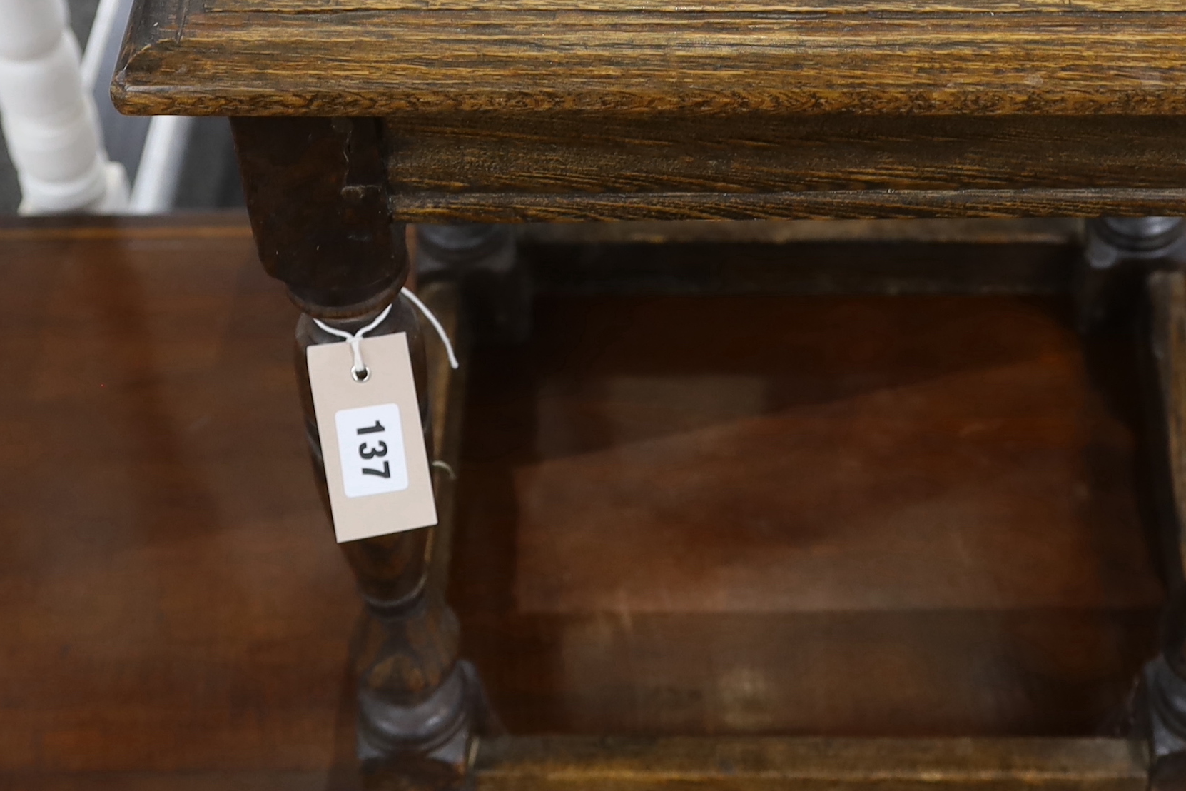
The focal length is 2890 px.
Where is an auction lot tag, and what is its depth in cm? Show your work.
Pixel: (371, 438)
Edge pixels: (358, 342), (386, 535)
Apparent size = sqrt((386 - 358)^2 + (535 - 342)^2) = 195 px
Physical size ≈ 7.2 cm
Depth = focal length * physical size / apparent size = 2890 * 7.2 / 195 = 106.7 cm
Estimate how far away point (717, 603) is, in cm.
127.2
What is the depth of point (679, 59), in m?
0.96
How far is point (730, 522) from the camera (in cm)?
130.6
